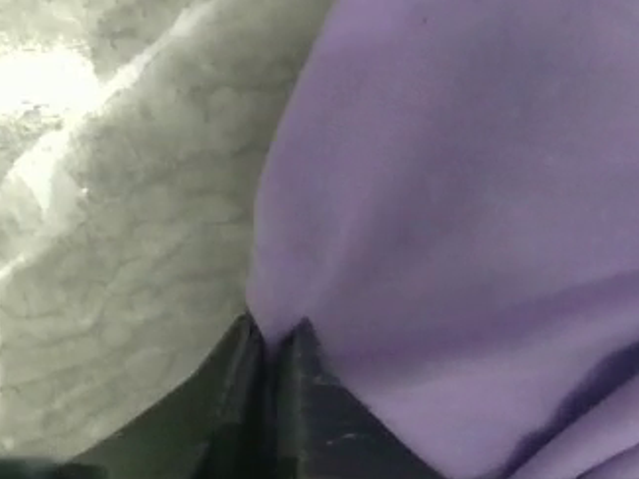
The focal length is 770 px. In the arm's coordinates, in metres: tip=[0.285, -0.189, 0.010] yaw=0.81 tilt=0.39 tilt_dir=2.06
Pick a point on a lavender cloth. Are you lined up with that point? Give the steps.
Lavender cloth: at (598, 197)
Going straight down, the gripper lands at: (275, 331)
Offset right in the picture ≈ 0.058 m
Offset up in the picture ≈ 0.028 m
Picture right, in the arm's axes = (cos(yaw), sin(yaw)) = (cos(0.81), sin(0.81)) = (0.689, 0.724)
Picture up, in the arm's axes = (-sin(yaw), cos(yaw)) = (-0.724, 0.689)
Move = offset right × picture right + offset up × picture up = 0.058 × (0.689, 0.724) + 0.028 × (-0.724, 0.689) = (0.020, 0.061) m
Goal = tip + move = (0.285, -0.189) + (0.020, 0.061) = (0.305, -0.128) m
Distance to move = √(0.020² + 0.061²) = 0.064 m
Lined up (within 0.02 m)? 0.064 ≥ 0.02, so no
